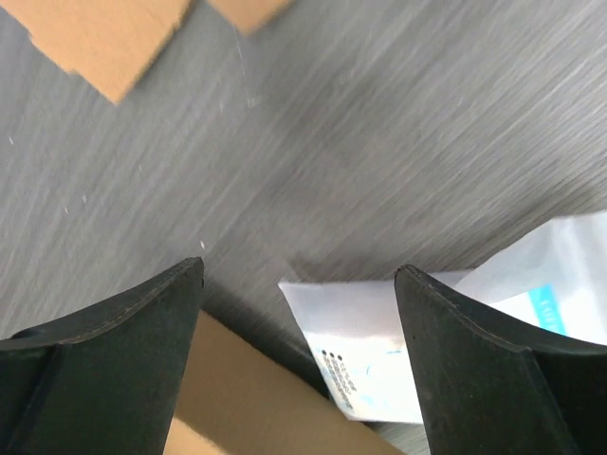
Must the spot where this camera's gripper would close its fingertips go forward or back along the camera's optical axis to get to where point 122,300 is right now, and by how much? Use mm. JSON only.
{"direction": "back", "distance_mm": 50}

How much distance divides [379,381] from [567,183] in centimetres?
12.6

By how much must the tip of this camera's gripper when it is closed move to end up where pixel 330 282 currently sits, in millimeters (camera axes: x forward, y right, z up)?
(69, 18, -14)

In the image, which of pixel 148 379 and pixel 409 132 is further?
pixel 409 132

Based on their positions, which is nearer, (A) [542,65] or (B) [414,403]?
(A) [542,65]

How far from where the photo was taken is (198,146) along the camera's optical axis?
0.694 ft

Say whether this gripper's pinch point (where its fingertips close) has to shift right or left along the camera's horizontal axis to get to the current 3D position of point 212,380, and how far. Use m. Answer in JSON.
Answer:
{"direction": "left", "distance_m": 0.046}

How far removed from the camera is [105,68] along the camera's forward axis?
0.190 meters

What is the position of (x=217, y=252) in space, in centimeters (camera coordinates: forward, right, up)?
(23.5, -5.5, -1.6)

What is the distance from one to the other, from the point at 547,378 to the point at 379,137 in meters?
0.140

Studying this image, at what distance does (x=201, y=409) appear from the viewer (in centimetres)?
18.1

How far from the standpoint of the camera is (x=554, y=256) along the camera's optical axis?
0.155m

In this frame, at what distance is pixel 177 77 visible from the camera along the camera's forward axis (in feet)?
0.658

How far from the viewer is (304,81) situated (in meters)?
0.182

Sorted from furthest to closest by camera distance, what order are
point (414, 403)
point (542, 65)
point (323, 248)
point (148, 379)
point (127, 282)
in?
point (127, 282) → point (323, 248) → point (414, 403) → point (542, 65) → point (148, 379)

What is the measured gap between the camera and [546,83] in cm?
15.4

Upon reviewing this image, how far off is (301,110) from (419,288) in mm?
110

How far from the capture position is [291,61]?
180 millimetres

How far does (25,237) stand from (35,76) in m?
0.127

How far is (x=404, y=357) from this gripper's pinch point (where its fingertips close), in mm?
67

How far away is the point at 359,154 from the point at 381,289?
73 mm

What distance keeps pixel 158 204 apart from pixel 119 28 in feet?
0.324

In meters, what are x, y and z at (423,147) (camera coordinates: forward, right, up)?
(0.177, 0.057, 0.038)

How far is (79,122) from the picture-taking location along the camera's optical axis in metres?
0.231

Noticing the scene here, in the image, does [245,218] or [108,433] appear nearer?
[108,433]

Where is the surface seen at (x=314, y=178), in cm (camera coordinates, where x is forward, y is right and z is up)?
(19.8, 0.5, 2.6)

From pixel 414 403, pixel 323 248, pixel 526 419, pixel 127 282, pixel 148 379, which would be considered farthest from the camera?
pixel 127 282
